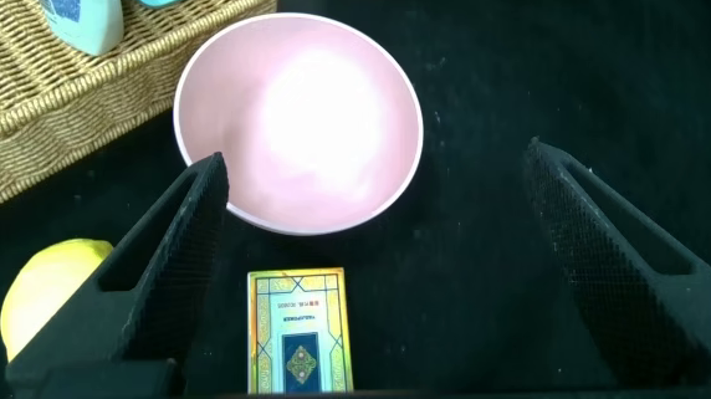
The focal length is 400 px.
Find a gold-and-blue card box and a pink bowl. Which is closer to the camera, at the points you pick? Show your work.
Gold-and-blue card box: at (298, 347), depth ≈ 23.8 cm
Pink bowl: at (296, 100), depth ≈ 30.3 cm
Comparison: 23.8 < 30.3
Closer: gold-and-blue card box
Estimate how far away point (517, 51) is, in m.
0.40
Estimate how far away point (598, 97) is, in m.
0.40
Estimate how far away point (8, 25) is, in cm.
28.7
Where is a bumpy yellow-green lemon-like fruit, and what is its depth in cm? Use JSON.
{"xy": [61, 266], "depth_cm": 19.7}
